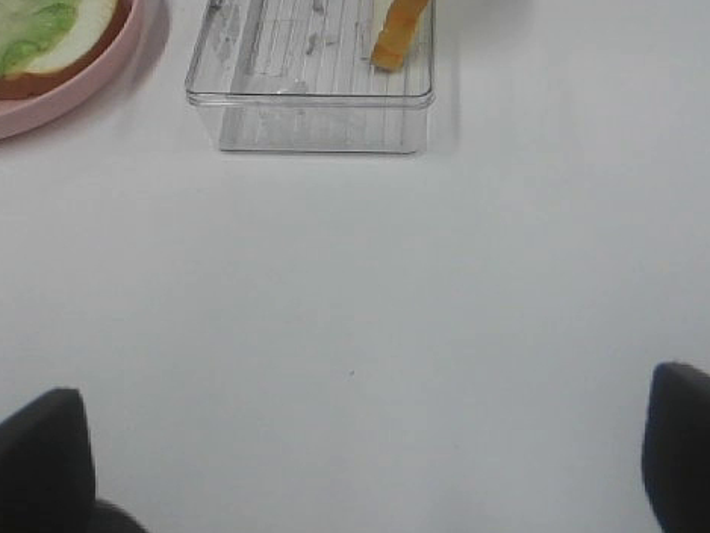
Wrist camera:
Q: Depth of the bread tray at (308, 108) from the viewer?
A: Roughly 39.1 centimeters from the viewpoint.
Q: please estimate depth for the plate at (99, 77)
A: Maybe 44.2 centimeters.
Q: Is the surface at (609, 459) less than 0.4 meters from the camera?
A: yes
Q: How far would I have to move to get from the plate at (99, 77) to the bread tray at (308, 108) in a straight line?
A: Roughly 13.9 centimeters.
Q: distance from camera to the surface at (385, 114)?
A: About 39.0 centimeters.
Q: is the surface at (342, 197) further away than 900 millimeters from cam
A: no
